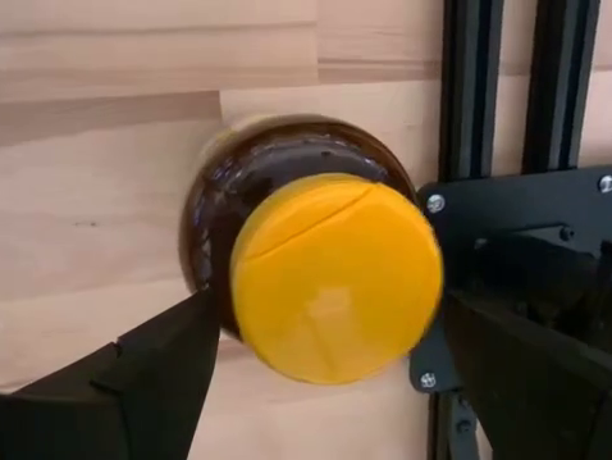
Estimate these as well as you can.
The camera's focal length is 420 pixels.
Q1. Next target the yellow cap at column 333, row 274: what gripper-frame move gets the fingertips there?
A1. 3 mm left, 16 mm up, 16 mm back

